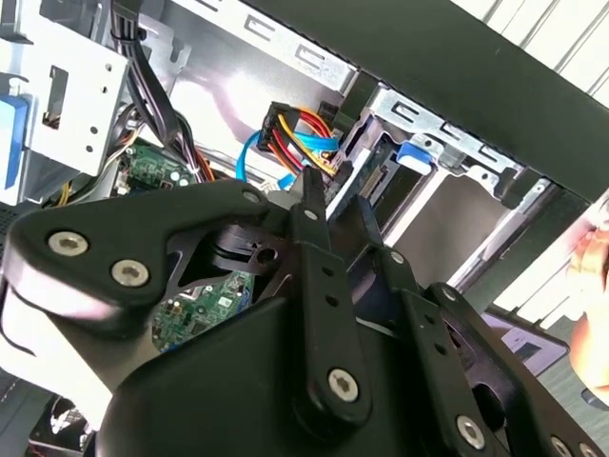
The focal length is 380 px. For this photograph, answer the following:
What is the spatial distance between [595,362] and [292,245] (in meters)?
0.581

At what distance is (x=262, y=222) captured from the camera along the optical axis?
11.3cm

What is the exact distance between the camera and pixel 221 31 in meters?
0.296

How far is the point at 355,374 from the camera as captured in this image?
0.067 meters

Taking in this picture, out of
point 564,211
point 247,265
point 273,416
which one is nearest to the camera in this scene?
point 273,416

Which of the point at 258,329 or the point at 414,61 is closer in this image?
the point at 258,329

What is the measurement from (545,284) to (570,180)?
310mm

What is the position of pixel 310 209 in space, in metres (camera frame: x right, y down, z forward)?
(0.002, -0.005, 0.127)

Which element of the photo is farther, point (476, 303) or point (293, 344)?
point (476, 303)

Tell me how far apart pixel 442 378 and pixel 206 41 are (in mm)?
304

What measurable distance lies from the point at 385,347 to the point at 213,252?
52 millimetres

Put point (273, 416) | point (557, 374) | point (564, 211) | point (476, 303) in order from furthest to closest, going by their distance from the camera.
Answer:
point (557, 374) > point (476, 303) > point (564, 211) > point (273, 416)

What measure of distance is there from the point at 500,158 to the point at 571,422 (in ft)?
0.388

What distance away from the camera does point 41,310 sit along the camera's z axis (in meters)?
0.065

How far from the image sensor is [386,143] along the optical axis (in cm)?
19.5

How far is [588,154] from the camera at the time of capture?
0.545ft

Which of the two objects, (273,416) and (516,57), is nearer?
(273,416)

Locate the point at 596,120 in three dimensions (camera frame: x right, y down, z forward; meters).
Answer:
(0.125, -0.045, 0.159)

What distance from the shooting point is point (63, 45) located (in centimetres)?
15.3

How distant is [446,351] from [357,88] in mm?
112

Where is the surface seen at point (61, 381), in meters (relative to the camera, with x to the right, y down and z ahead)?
(-0.045, 0.029, 0.069)

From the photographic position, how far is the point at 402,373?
0.083m

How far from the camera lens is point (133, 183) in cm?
33.8
